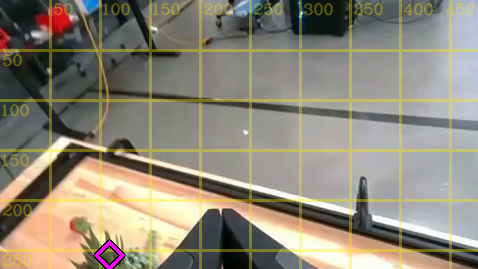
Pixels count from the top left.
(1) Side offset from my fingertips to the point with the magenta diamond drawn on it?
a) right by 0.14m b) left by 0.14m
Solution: b) left by 0.14m
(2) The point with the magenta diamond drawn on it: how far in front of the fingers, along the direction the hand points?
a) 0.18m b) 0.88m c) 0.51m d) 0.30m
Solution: d) 0.30m
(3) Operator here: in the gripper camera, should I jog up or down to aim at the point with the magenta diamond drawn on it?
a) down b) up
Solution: a) down
